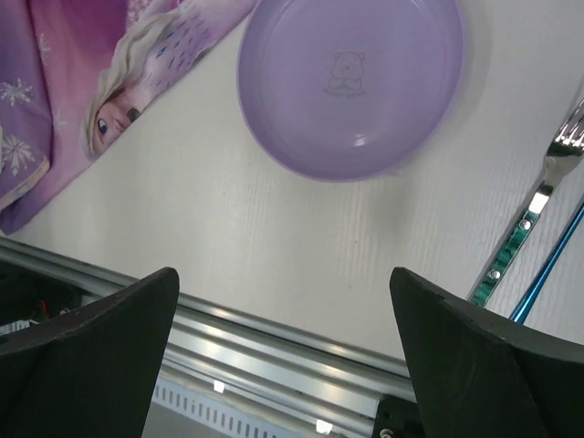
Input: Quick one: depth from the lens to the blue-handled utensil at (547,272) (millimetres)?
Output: about 287 millimetres
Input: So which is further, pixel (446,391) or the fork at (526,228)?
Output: the fork at (526,228)
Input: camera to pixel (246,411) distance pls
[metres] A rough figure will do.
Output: about 0.41 metres
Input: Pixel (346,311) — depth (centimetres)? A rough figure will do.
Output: about 36 centimetres
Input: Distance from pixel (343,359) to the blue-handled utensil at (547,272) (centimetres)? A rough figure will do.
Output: about 20 centimetres
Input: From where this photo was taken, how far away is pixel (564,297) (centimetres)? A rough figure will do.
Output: about 29 centimetres
